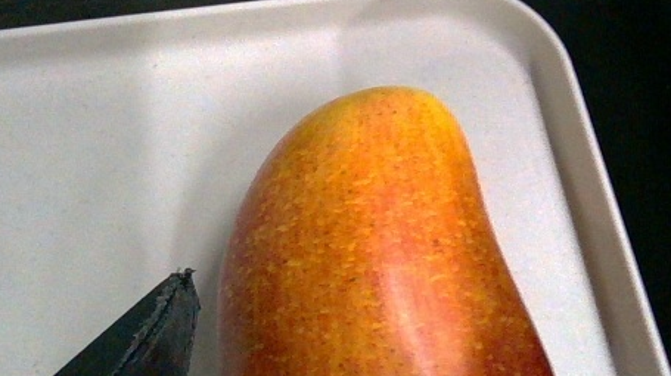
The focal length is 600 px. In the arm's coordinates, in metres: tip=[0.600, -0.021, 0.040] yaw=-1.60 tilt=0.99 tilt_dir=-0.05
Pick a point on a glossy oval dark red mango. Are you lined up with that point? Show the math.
Glossy oval dark red mango: at (388, 323)
Spot straight below the gripper: (428, 281)
Offset right in the image ≈ -0.007 m
Offset up in the image ≈ -0.007 m
Image right, in the arm's axes = (cos(yaw), sin(yaw)) = (cos(-1.60), sin(-1.60)) = (-0.029, -1.000)
Image up, in the arm's axes = (-sin(yaw), cos(yaw)) = (1.000, -0.029)
Move = offset right × image right + offset up × image up = -0.007 × (-0.029, -1.000) + (-0.007) × (1.000, -0.029) = (-0.007, 0.007) m
Goal = tip + move = (0.600, -0.021) + (-0.007, 0.007) = (0.593, -0.014) m
Distance to move = √((-0.007)² + 0.007²) = 0.010 m
Lined up (within 0.02 m)? 0.010 < 0.02, so yes
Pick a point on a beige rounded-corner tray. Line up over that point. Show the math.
Beige rounded-corner tray: at (42, 204)
Spot straight below the gripper: (428, 281)
Offset right in the image ≈ -0.101 m
Offset up in the image ≈ 0.036 m
Image right, in the arm's axes = (cos(yaw), sin(yaw)) = (cos(-1.60), sin(-1.60)) = (-0.029, -1.000)
Image up, in the arm's axes = (-sin(yaw), cos(yaw)) = (1.000, -0.029)
Move = offset right × image right + offset up × image up = -0.101 × (-0.029, -1.000) + 0.036 × (1.000, -0.029) = (0.039, 0.100) m
Goal = tip + move = (0.600, -0.021) + (0.039, 0.100) = (0.639, 0.079) m
Distance to move = √(0.039² + 0.100²) = 0.107 m
Lined up already (within 0.02 m)? 0.107 ≥ 0.02, so no
